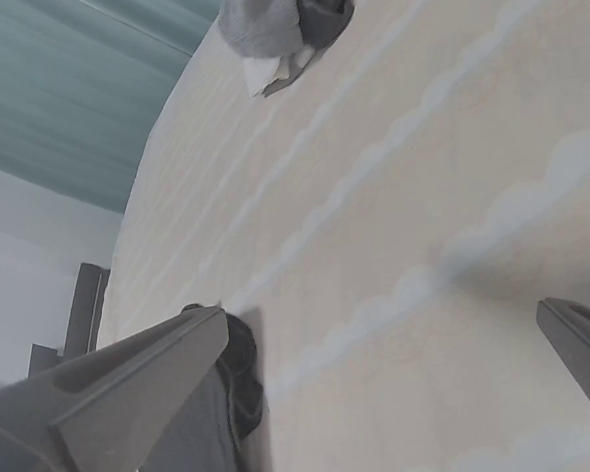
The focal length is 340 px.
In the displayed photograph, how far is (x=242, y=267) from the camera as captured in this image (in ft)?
0.979

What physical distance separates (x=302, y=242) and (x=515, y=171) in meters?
0.144

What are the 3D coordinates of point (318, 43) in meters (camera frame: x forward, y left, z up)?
(0.263, -0.016, 0.163)

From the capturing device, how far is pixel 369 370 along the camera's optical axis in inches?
6.22

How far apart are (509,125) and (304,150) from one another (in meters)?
0.163

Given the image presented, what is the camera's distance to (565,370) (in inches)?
3.39

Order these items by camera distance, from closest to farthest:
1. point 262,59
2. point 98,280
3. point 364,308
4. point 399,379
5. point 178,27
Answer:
point 399,379 < point 364,308 < point 262,59 < point 178,27 < point 98,280

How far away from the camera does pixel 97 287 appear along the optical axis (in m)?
2.459

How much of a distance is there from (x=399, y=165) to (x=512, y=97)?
0.218 feet

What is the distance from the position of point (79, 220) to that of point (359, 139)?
2862 millimetres

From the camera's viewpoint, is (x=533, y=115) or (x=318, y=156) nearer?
(x=533, y=115)

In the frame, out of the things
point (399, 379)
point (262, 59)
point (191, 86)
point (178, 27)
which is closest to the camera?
point (399, 379)

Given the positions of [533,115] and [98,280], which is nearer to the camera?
[533,115]

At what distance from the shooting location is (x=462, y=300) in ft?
0.404

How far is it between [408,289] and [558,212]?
0.234ft

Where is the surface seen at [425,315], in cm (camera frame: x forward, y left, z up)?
(13.7, -5.2, -3.5)

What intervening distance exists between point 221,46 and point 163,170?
1.091 feet

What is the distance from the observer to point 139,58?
1.579 metres

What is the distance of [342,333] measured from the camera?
179 mm

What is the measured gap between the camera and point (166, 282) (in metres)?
0.511

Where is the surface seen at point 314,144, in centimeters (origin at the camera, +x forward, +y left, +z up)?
(24.4, -1.3, 6.6)

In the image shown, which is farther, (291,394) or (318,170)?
(318,170)

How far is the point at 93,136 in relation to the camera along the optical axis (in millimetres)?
2036
